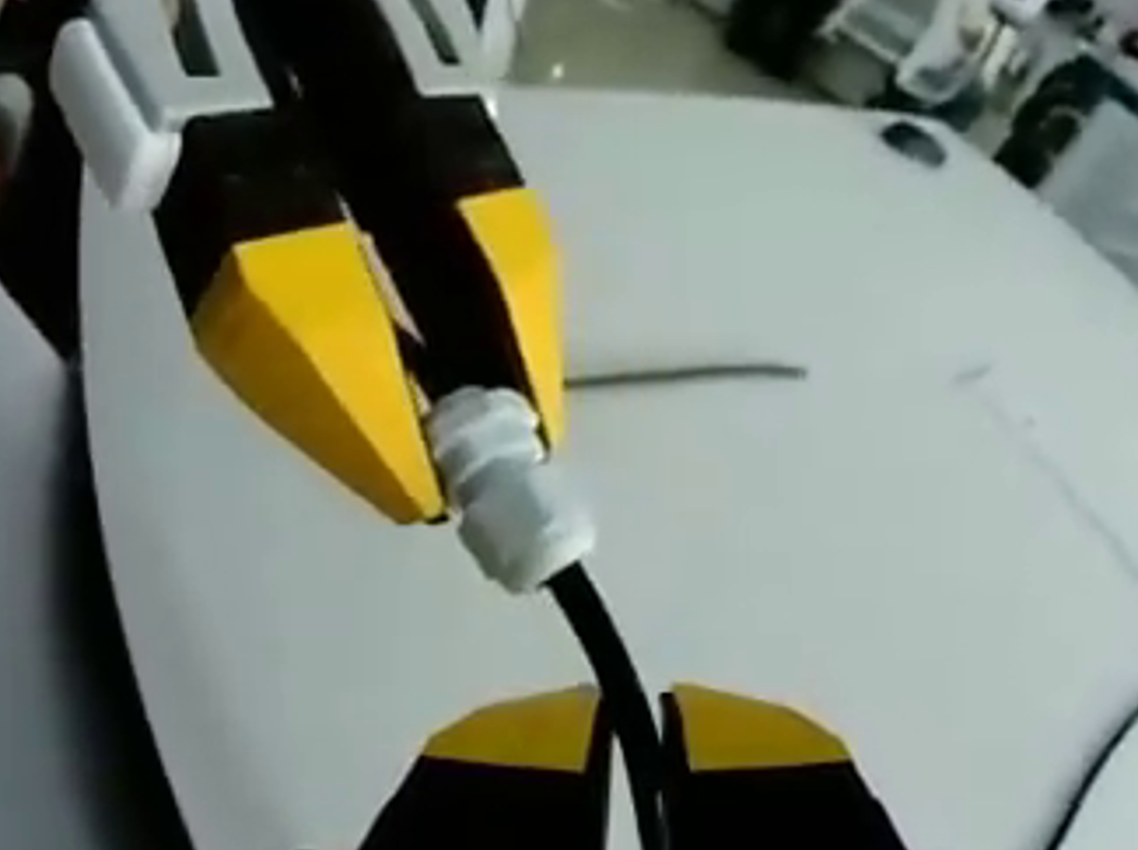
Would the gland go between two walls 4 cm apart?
yes
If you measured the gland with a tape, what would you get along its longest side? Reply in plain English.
It's 3.3 cm long.
